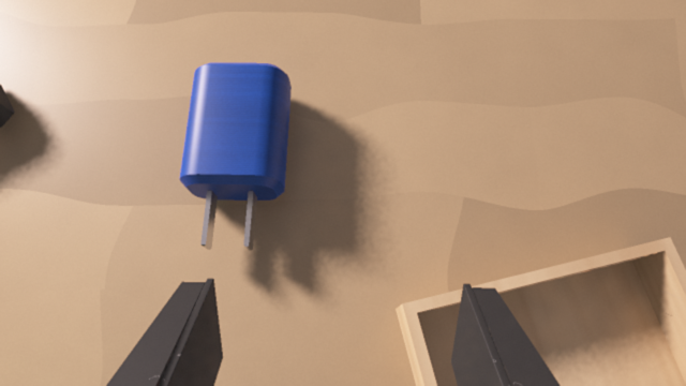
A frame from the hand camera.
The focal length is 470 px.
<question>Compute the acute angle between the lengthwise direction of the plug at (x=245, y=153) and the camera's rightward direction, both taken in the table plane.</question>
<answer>89 degrees</answer>
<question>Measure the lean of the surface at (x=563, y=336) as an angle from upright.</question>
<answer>90 degrees</answer>
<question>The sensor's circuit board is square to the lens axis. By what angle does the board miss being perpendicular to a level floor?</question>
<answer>72 degrees</answer>
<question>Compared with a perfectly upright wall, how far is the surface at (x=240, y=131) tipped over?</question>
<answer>90 degrees</answer>
